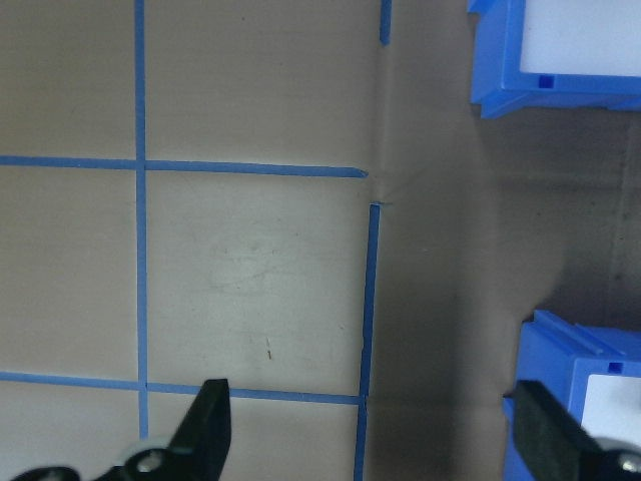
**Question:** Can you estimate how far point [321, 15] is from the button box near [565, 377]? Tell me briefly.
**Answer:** roughly 38.6 cm

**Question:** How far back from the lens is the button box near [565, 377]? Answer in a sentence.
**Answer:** It's about 36.4 cm away.

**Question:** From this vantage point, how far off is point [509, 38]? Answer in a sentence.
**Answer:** It's about 34.5 cm away.

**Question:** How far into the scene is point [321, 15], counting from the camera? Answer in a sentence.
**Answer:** Its depth is about 44.5 cm.

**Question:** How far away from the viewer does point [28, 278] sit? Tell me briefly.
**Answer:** Approximately 50.0 cm.

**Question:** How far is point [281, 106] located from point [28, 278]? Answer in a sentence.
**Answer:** I'd say 33.0 cm.

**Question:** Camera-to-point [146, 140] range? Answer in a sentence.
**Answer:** It's roughly 47.2 cm from the lens.

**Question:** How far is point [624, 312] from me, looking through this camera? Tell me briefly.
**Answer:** About 46.4 cm from the camera.

